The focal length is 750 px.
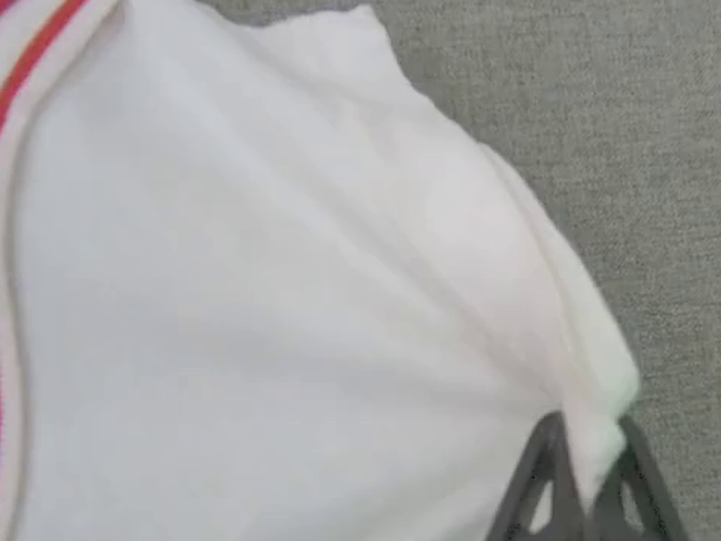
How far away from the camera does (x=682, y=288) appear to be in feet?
0.504

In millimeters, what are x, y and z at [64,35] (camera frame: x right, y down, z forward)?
(-57, -46, 186)

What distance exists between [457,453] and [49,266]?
0.089m

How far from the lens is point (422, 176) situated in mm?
144

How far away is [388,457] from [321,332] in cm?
2.7

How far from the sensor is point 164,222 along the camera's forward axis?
166mm

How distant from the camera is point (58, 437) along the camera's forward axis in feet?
0.524

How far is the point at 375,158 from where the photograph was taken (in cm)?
15.0

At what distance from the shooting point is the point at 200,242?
0.534 feet

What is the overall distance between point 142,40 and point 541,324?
0.105 m

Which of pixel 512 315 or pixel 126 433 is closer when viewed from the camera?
pixel 512 315

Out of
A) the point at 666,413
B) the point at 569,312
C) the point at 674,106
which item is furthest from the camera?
the point at 674,106

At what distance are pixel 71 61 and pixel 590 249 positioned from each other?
0.112m

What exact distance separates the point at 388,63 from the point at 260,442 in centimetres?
8.1

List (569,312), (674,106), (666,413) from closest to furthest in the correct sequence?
(569,312) → (666,413) → (674,106)

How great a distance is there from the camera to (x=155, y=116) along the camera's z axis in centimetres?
17.3

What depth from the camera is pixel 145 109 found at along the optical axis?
0.573 feet

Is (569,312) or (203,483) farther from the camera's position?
(203,483)

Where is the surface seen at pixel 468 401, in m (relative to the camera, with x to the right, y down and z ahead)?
(0.018, 0.023, 0.134)

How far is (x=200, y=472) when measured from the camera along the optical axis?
148 millimetres

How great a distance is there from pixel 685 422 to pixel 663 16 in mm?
100

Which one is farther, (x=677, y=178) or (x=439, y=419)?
(x=677, y=178)

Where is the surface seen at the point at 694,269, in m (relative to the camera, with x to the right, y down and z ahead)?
(0.071, -0.002, 0.155)
